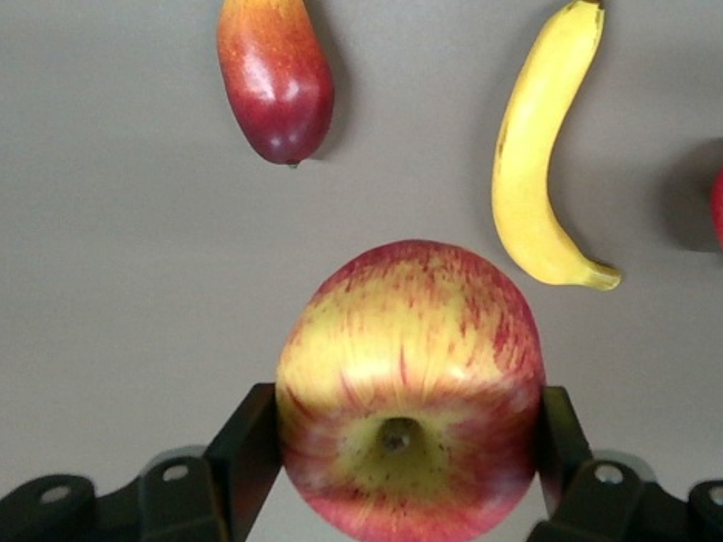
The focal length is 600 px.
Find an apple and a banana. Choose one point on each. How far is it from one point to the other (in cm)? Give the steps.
Apple: pixel (412, 362), depth ≈ 12.8 cm
Banana: pixel (535, 239), depth ≈ 38.1 cm
Offset across the image ≈ 6.5 cm
Depth offset = 38.1 − 12.8 = 25.3 cm
Distance = √(offset across the image² + depth offset²) = √(6.5² + 25.3²) = 26.1 cm
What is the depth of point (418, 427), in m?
0.140
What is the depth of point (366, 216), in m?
0.434
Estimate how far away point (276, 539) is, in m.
0.538
